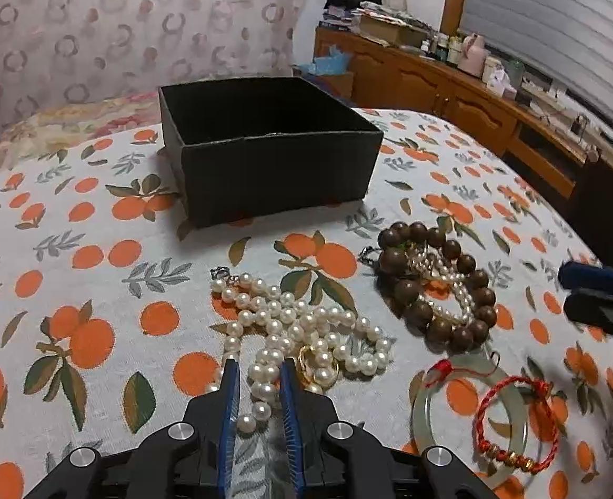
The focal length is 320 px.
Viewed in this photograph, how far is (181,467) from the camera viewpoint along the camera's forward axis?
6.1 centimetres

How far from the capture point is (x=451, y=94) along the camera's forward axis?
131.3 cm

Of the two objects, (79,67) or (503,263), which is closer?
(503,263)

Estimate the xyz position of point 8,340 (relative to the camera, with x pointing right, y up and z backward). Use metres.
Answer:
(-0.155, -0.043, -0.111)

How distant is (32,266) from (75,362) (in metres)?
0.08

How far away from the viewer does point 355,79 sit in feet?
5.97

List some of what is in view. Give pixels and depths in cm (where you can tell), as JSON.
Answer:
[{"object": "brown bead bracelet", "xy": [438, 289]}, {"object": "orange-print cloth", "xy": [51, 299], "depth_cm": 13.5}, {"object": "pearl necklace", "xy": [298, 336]}, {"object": "black box", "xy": [269, 152], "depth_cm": 17.5}]

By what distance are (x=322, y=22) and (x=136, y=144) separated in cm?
228.6

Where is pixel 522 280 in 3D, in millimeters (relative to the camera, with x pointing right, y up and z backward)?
(174, -18, -216)

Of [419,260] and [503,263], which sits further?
[503,263]

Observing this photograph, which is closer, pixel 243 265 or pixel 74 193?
pixel 243 265

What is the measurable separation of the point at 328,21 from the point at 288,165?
233.1 cm

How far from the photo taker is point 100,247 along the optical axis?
0.550 ft

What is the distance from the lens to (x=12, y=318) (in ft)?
0.40

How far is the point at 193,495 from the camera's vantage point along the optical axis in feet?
0.19

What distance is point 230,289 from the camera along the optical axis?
0.518 feet

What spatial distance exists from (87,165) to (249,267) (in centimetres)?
19.1

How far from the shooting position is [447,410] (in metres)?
0.13
